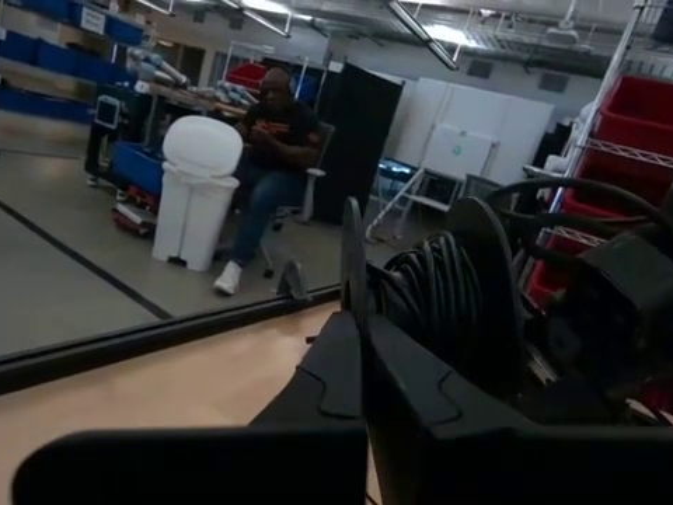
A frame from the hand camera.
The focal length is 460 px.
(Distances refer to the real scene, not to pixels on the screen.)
Checking: how far is point x=157, y=91 from point x=41, y=122?
approximately 2.19 metres
Estimate the distance between the camera and point x=149, y=271.
approximately 2.57 metres
Work out how far point x=553, y=166 is from the camera's viewpoint.
approximately 2.17 metres
How far apart are point x=553, y=166 and point x=45, y=202 in real space, point to point?
approximately 3.24 metres
Let me know the depth of point x=45, y=202.
approximately 3.15 metres
Tell me the distance from the viewpoint to point x=187, y=133.
approximately 2.57 metres
